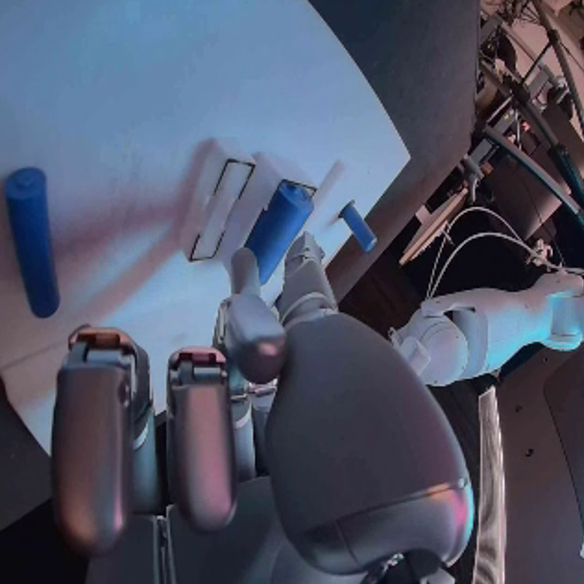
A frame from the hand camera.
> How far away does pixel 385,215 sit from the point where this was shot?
Approximately 43.1 cm.
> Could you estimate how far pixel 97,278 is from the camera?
Approximately 10.6 cm.
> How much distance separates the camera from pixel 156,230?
Approximately 11.9 cm.
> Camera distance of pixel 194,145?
Approximately 10.3 cm.
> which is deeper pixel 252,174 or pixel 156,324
Pixel 156,324.
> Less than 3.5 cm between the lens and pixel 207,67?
No.
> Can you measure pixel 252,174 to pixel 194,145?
Approximately 3.2 cm.
